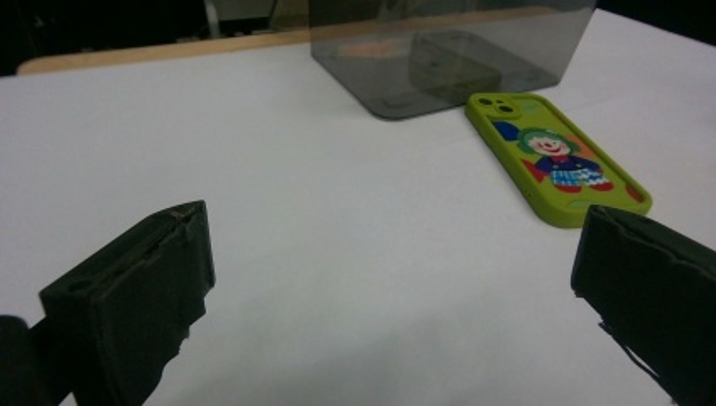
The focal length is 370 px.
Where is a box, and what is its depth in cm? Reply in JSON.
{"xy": [414, 53], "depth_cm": 26.8}
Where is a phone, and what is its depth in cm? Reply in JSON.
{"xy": [568, 176], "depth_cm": 24.7}
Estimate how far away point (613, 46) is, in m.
0.486
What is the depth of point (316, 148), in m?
0.272
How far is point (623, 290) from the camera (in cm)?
7.2
